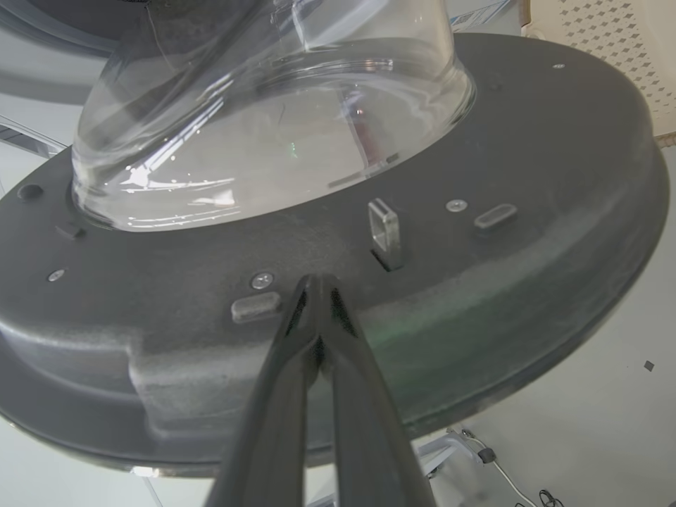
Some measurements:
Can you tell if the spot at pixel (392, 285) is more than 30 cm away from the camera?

Nope.

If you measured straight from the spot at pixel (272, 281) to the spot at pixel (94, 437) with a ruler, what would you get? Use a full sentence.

The 3D distance between the spot at pixel (272, 281) and the spot at pixel (94, 437) comes to 7.9 cm.

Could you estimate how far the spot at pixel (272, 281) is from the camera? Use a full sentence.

The distance from the camera to the spot at pixel (272, 281) is 12.3 cm.

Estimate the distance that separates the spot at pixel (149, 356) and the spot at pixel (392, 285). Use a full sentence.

From the spot at pixel (149, 356) to the spot at pixel (392, 285) it is 8.1 cm.

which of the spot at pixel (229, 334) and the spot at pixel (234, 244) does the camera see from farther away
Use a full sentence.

Checking the spot at pixel (229, 334) against the spot at pixel (234, 244), the farther from the camera turns out to be the spot at pixel (234, 244).

